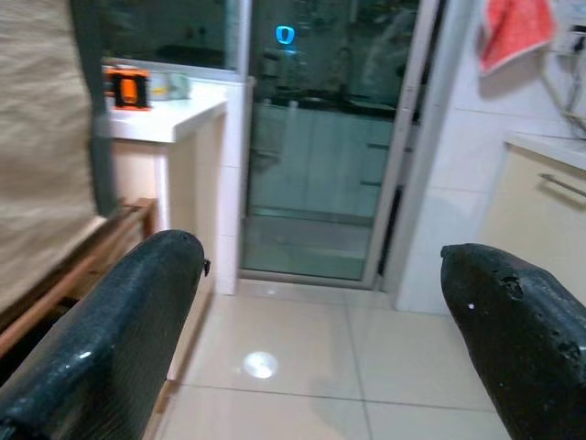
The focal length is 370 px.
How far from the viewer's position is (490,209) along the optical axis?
1.197 meters

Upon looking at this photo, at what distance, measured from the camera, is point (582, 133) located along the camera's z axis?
3.607 ft

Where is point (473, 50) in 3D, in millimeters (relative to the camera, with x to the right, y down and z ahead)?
(509, -467, 1034)

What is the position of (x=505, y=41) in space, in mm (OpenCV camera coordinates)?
(575, -472, 991)

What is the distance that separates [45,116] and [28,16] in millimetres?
104

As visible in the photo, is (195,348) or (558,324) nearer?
(558,324)

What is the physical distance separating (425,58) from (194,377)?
1.199 metres

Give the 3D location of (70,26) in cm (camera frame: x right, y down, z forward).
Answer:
(-28.4, -24.5, 47.2)

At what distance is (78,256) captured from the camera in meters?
0.540

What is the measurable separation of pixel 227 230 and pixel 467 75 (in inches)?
35.04

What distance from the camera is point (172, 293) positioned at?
8.1 centimetres

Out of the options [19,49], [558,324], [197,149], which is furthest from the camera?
[197,149]

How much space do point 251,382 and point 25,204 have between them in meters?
0.821

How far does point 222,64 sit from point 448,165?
2.552 ft

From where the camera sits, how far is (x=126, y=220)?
669mm

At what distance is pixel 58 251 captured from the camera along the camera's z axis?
1.566ft

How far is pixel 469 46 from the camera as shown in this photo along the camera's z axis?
1.031 metres

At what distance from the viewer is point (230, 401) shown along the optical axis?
100.0cm

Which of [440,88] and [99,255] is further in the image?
[440,88]

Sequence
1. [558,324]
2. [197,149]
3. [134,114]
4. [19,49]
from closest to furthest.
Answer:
1. [558,324]
2. [19,49]
3. [134,114]
4. [197,149]

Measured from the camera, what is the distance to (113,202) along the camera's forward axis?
2.065 feet

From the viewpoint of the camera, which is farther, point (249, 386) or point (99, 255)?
point (249, 386)

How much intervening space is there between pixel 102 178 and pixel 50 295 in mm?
199
